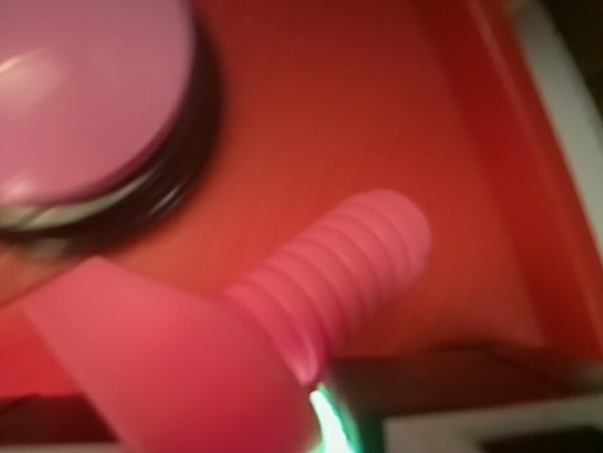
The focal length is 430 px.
the surface at x=290, y=51 depth estimate ... 13 centimetres
the surface at x=105, y=176 z distance from camera ... 8 centimetres
the surface at x=16, y=98 depth from viewpoint ... 8 centimetres
estimated depth of the surface at x=216, y=178 ... 12 centimetres
d_depth(the surface at x=277, y=162, the surface at x=76, y=190) ... 4 centimetres
viewer distance to the surface at x=482, y=21 ... 13 centimetres
